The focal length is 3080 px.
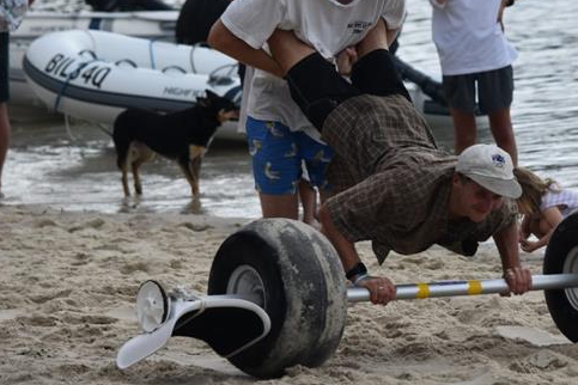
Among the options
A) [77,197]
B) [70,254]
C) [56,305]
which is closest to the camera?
[56,305]

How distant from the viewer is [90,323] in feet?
43.5

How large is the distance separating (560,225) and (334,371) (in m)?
1.37

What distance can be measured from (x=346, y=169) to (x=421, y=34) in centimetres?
2230

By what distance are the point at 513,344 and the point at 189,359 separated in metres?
1.27

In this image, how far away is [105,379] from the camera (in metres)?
11.3

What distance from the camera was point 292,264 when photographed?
35.3 feet

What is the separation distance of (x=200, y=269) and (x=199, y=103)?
6044mm

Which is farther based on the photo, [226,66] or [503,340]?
[226,66]

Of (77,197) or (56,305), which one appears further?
(77,197)

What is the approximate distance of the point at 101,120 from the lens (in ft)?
85.3

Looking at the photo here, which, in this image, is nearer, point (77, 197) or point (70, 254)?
point (70, 254)

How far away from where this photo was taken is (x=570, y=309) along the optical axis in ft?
39.4

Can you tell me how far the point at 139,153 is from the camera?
21.9 metres

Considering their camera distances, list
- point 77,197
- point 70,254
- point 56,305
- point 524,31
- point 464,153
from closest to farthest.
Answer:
point 464,153, point 56,305, point 70,254, point 77,197, point 524,31

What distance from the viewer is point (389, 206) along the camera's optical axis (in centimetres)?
1104

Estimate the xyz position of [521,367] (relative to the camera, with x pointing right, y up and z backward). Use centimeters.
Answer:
(84, -64, -1114)

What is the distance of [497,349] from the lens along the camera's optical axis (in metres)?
11.8

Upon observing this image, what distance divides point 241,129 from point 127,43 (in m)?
14.0

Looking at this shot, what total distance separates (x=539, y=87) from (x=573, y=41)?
4.52 metres

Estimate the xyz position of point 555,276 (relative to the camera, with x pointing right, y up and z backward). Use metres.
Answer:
(1.02, -0.32, -11.70)

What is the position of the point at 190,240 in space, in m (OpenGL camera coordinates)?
(-0.56, -0.28, -17.67)

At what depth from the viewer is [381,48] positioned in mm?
12266
